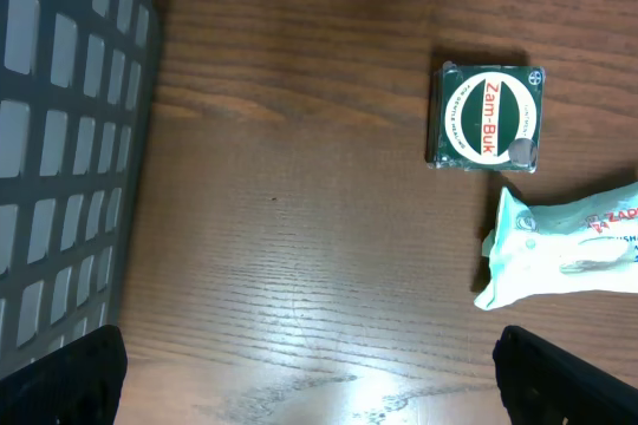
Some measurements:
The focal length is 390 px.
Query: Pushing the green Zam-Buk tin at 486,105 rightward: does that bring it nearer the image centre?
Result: no
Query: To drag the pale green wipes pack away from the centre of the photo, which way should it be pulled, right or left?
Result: right
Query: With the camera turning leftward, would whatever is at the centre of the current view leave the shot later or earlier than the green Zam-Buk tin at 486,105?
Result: later
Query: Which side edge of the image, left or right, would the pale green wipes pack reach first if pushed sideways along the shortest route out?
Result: right
